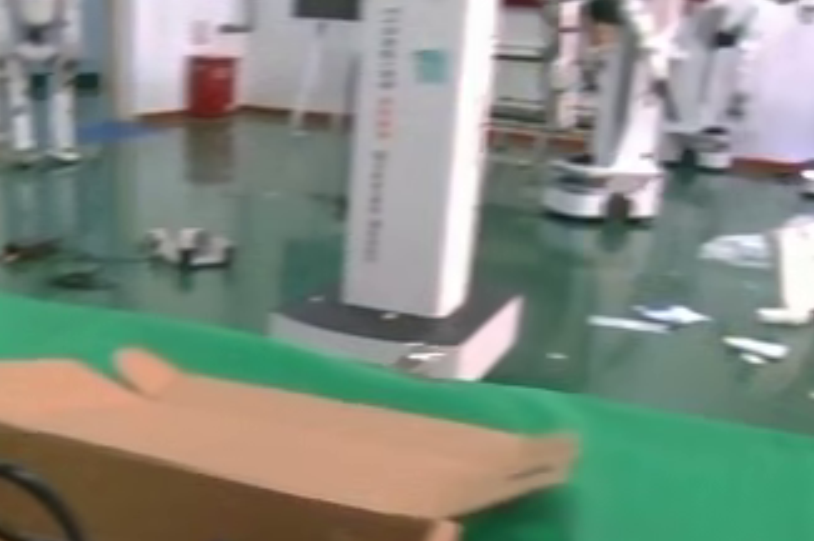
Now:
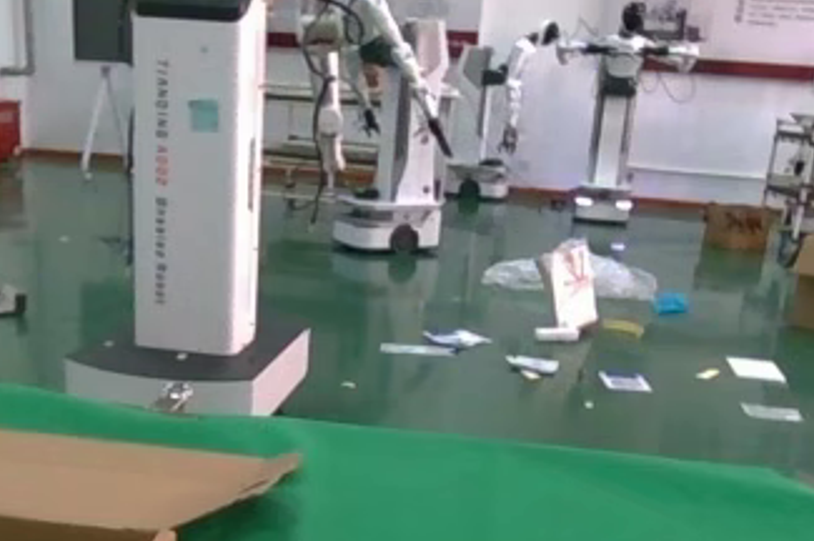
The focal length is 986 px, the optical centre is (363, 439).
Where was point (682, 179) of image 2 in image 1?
out of view
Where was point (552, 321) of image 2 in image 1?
[778, 302]
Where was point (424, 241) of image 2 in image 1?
[639, 211]
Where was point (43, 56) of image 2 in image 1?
[263, 13]
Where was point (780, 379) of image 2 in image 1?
out of view
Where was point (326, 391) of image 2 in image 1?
[529, 362]
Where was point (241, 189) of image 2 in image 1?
[464, 144]
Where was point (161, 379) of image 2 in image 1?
[369, 338]
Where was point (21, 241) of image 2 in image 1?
[230, 195]
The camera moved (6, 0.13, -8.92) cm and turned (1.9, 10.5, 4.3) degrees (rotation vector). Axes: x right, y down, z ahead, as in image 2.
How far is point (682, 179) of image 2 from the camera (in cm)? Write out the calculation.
Match in image 1: out of view, so can't triangulate
Depth by eye ≈ 648.5 cm
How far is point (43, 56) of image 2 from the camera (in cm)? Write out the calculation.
Match in image 1: (263, 13)
Lens distortion: small
With the camera's turn undone = (263, 13) rotated by (-1.9, -10.5, -4.3) degrees = (46, 51)
Disparity in y = 51 - 56 = -5 px, too small to triangulate
Depth by eye ≈ 676.2 cm
